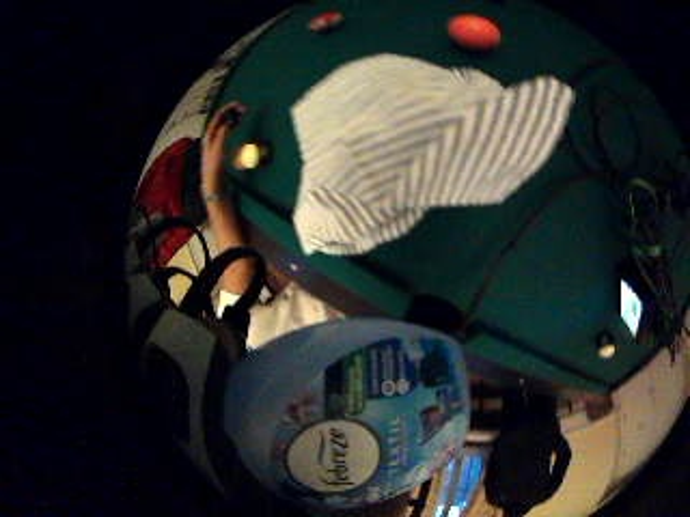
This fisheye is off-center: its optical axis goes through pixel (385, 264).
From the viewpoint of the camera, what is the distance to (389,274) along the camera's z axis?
0.271 m

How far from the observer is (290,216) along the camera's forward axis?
0.886 feet
